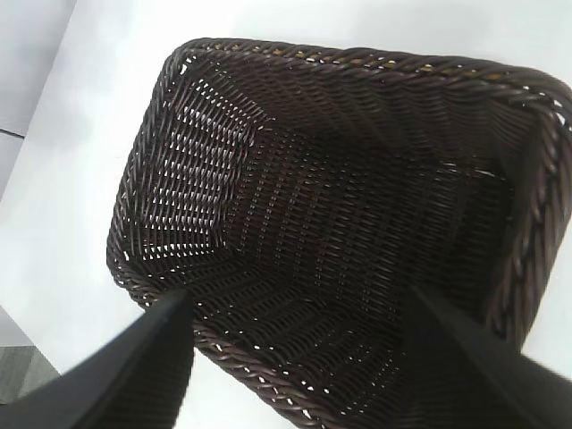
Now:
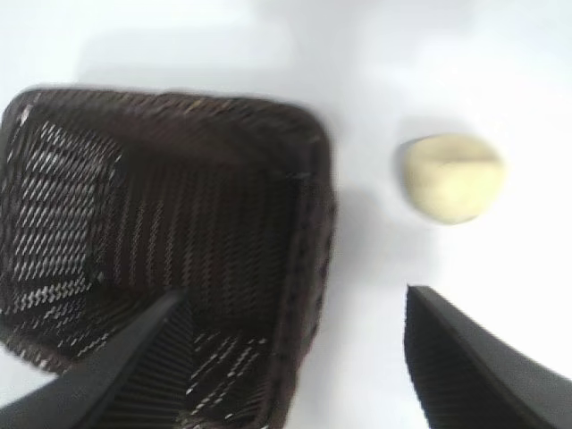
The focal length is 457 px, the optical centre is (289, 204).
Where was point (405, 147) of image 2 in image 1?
out of view
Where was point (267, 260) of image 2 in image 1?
[420, 261]
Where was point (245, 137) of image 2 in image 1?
[441, 109]
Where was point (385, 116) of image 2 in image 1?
out of view
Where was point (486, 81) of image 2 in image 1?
out of view
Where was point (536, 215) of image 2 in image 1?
out of view
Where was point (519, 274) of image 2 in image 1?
out of view
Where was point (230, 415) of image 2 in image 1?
out of view
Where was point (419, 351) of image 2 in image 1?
on the gripper
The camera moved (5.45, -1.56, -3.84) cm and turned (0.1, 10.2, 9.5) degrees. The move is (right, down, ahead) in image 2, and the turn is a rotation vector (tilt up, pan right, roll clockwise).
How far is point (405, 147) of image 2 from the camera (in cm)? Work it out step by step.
In image 1: out of view, so can't triangulate
Depth ≈ 33.3 cm
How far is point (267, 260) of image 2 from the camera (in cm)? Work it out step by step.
In image 1: (420, 261)
Lens distortion: small
With the camera's turn undone = (420, 261) rotated by (-0.1, -10.2, -9.5) degrees = (343, 245)
Disparity in x = 343 - 267 = 76 px
Pixels from centre = 343 - 289 = 54 px
Depth = (focal length · move right - pixels from centre · move ahead) / disparity = (457 · 5.45 - 54 · (-3.84)) / 76 = (2490.65 - (-207.36)) / 76 = 2698.01 / 76 = 35.5 cm
